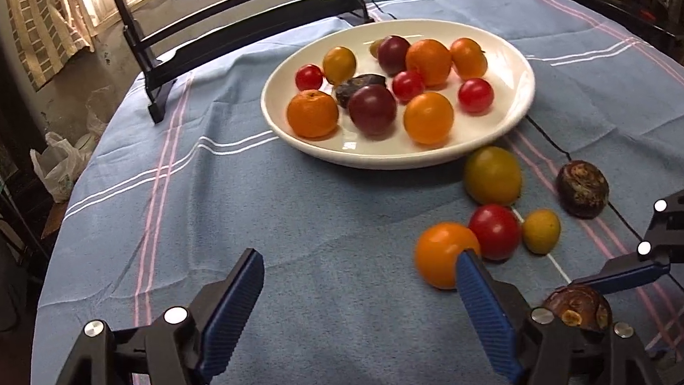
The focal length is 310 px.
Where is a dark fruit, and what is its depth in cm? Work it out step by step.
Position in the image: (372, 105)
Endpoints: (355, 91), (389, 126)
Apparent size = sqrt((389 - 355)^2 + (126 - 91)^2) = 49 px
Actual size: about 3.7 cm
Depth = focal length * actual size / apparent size = 310 * 3.7 / 49 = 23.4 cm
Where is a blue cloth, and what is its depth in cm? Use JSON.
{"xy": [358, 383], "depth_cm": 12.6}
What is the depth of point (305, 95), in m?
0.240
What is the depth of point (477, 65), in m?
0.257
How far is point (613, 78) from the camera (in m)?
0.265
